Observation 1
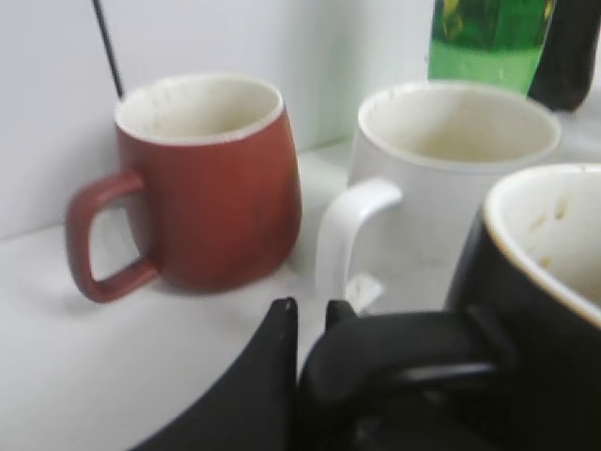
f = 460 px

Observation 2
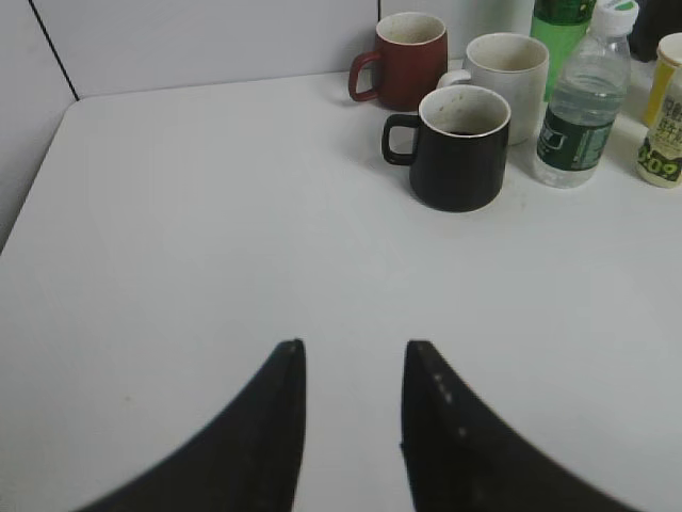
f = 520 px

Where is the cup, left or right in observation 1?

left

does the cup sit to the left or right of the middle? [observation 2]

right

